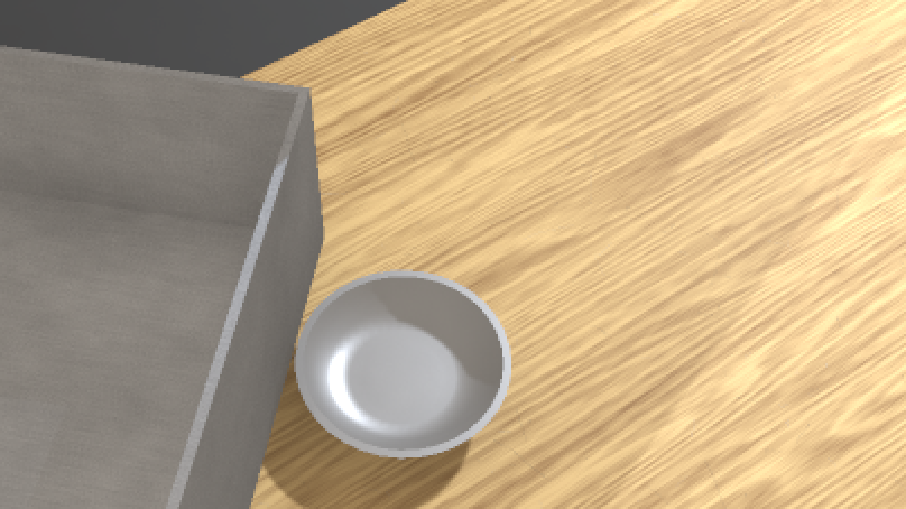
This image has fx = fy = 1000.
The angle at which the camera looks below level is 54 deg.
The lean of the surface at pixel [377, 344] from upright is 89 deg.
